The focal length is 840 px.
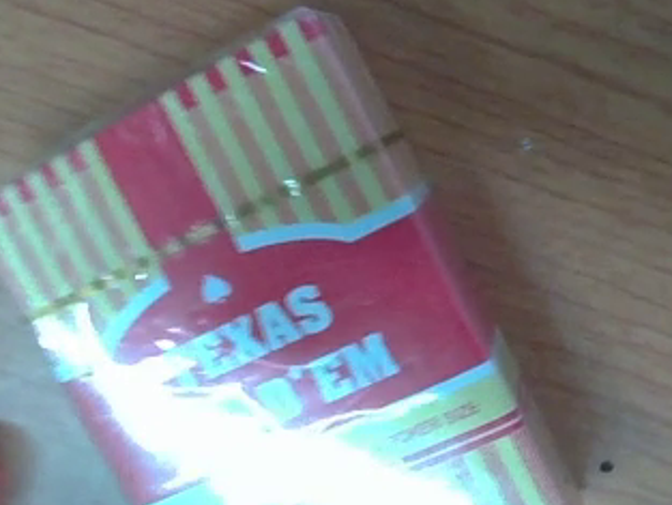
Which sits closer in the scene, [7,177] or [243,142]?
[243,142]

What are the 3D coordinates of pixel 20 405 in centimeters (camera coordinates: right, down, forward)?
(-6.0, 2.9, 16.3)

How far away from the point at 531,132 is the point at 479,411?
4.4 centimetres

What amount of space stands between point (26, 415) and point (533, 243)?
100mm

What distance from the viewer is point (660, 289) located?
0.435 ft

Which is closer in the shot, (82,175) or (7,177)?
(82,175)

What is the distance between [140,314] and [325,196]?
0.04 meters

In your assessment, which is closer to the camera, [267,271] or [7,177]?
[267,271]

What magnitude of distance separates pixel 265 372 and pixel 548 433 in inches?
1.83

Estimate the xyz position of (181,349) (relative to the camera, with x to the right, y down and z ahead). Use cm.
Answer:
(-2.3, 1.5, 12.9)

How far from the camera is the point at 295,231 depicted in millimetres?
121

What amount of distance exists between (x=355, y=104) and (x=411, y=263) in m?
0.02

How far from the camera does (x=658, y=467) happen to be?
0.14 metres

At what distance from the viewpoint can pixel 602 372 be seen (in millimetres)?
138

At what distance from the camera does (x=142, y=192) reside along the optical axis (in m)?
0.12

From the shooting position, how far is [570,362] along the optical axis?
138mm

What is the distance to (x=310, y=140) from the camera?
118 millimetres

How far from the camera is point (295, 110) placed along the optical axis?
117 mm

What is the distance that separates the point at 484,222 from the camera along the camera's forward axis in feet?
0.45

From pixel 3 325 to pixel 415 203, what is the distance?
0.09 metres

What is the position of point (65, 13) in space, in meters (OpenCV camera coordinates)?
(-0.046, -0.040, 0.143)
